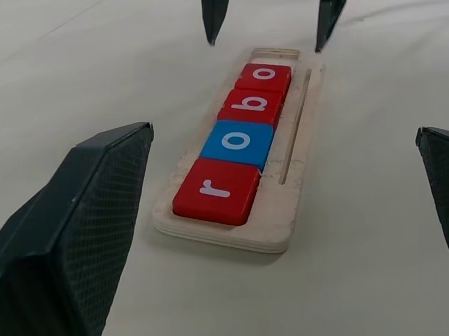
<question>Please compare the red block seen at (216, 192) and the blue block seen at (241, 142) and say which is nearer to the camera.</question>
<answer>the red block</answer>
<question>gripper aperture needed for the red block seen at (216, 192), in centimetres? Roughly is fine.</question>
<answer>approximately 3 centimetres</answer>
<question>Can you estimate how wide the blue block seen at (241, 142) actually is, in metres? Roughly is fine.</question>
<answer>approximately 0.03 metres</answer>
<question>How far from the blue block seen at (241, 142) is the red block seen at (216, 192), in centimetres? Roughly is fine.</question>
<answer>approximately 3 centimetres</answer>
